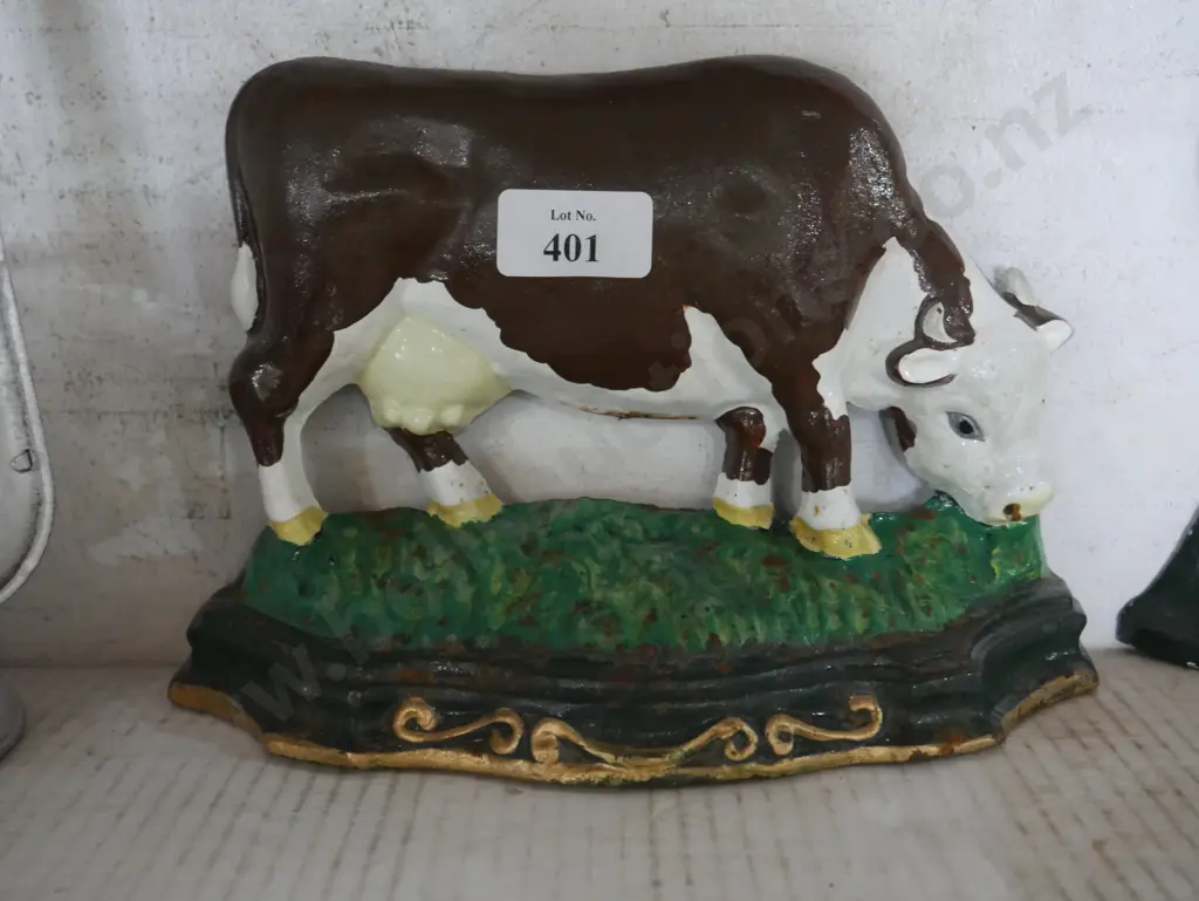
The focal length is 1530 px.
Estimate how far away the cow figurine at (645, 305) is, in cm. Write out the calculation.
Endpoints: (238, 320), (1066, 320)
Actual span: about 21.4 cm
Apparent span = 1066 - 238 = 828 px
Distance from the camera = focal length * actual span / apparent span = 1530 * 21.4 / 828 = 39.5 cm
